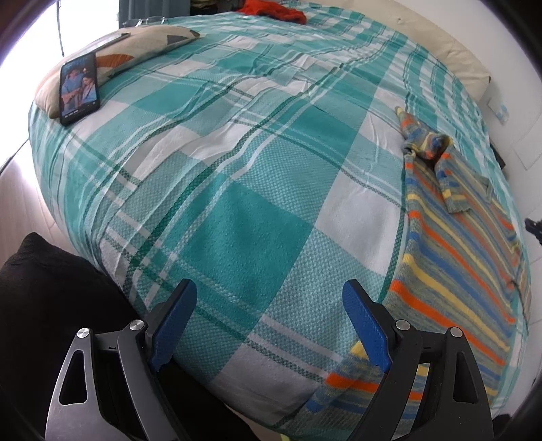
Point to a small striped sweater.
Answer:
(454,244)

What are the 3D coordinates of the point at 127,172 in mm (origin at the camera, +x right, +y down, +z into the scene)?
(-119, -45, 144)

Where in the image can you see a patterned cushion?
(135, 47)

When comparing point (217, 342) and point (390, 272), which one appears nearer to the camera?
point (217, 342)

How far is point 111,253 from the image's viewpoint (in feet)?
0.401

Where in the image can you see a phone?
(78, 88)

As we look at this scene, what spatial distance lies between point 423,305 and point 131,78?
48.6 centimetres

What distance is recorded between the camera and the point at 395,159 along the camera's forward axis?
0.733 ft

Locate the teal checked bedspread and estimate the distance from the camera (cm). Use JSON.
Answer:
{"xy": [236, 169], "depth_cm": 16.7}

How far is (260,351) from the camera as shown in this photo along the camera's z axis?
0.124 meters

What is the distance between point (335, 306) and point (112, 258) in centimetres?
16.6

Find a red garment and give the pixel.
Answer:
[274, 10]

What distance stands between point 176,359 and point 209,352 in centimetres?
3.1

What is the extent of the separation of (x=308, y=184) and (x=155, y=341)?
155 millimetres

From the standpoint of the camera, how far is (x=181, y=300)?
0.293 ft

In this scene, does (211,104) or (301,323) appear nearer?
(301,323)

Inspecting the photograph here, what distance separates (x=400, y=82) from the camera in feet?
1.519

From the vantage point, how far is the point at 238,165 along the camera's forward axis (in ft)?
0.556

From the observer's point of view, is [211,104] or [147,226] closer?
[147,226]

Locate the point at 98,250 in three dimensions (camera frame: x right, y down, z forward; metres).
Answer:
(-0.134, 0.020, 0.124)

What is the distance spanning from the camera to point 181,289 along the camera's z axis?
3.75 inches

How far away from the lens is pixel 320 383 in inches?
4.65
